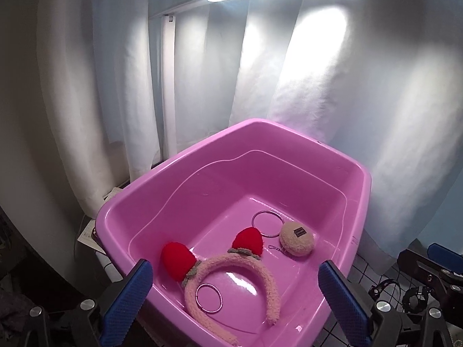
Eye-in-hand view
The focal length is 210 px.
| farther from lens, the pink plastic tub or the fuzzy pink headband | The fuzzy pink headband. |
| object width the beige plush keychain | 8 cm. |
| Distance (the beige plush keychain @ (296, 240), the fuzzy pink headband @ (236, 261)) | 12 cm. |
